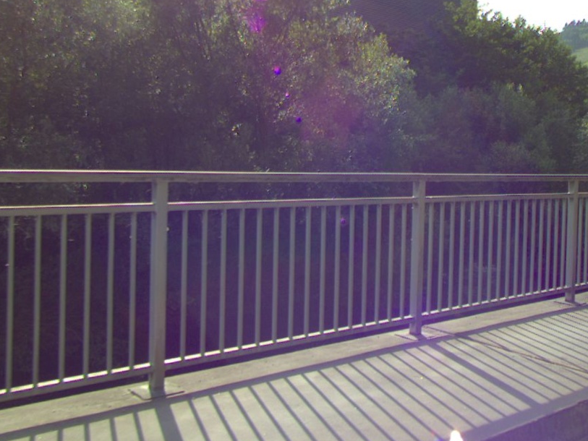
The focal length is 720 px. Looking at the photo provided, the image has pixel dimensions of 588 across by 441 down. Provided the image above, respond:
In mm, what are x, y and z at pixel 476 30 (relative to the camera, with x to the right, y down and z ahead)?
(11473, -11501, 44066)

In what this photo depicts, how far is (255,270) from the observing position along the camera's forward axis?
28.9 meters

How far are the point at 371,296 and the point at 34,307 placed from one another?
13038 millimetres

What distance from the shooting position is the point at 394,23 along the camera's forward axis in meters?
51.5

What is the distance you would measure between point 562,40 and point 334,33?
3309cm

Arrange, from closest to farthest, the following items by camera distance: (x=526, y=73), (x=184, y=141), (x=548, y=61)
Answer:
(x=184, y=141)
(x=526, y=73)
(x=548, y=61)

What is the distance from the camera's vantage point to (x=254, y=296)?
29.6 metres

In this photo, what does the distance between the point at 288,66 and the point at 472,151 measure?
1385 centimetres

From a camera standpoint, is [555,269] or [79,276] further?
[79,276]

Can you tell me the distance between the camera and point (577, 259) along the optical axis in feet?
22.7

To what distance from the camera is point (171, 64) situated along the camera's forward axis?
26524 millimetres

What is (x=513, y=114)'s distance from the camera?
123 feet

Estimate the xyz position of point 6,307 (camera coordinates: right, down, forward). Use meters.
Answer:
(-8.87, 2.57, 22.80)

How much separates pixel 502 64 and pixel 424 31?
24.9 feet

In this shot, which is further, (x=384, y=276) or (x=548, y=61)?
(x=548, y=61)

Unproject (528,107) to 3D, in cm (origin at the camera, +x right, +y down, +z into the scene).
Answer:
(1235, -571, 3702)

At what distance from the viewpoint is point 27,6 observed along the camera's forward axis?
16.1 metres

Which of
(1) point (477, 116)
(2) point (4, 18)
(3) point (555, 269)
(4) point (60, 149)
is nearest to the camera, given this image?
(3) point (555, 269)

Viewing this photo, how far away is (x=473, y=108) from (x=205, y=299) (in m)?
19.1

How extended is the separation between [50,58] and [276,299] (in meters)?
13.5

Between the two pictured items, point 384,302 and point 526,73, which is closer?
point 384,302

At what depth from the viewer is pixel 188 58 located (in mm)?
24344

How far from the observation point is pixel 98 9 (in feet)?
54.9
